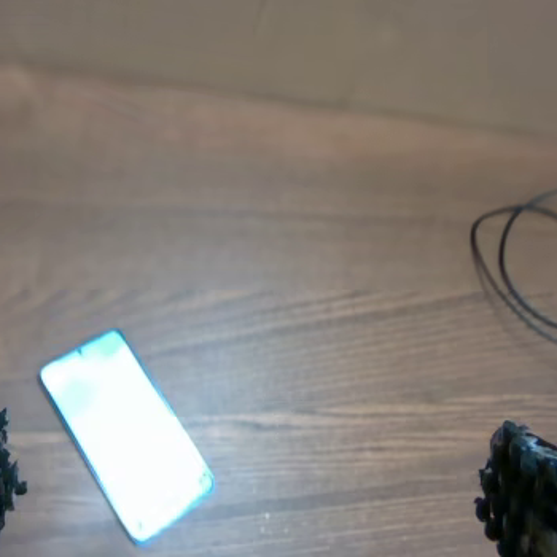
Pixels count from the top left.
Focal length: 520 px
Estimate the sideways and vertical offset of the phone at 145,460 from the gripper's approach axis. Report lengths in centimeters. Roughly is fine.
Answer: left by 9 and down by 24
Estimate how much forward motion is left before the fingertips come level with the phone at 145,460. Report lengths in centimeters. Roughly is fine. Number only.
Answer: 23
